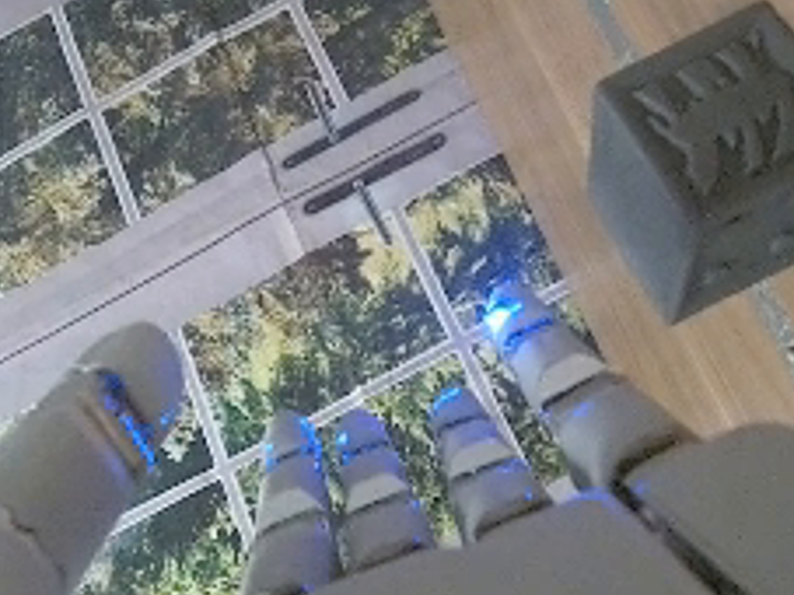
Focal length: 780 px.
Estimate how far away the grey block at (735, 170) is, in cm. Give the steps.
Physical span ≈ 7.0 cm
Opposite edges: (673, 45), (784, 267)
Span in pixels = sqrt((784 - 673)^2 + (267 - 45)^2) = 248 px
Distance = focal length * physical span / span in pixels = 780 * 7.0 / 248 = 22.0 cm
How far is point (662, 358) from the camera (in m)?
0.436
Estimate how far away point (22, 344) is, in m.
0.633
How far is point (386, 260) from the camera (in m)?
0.600
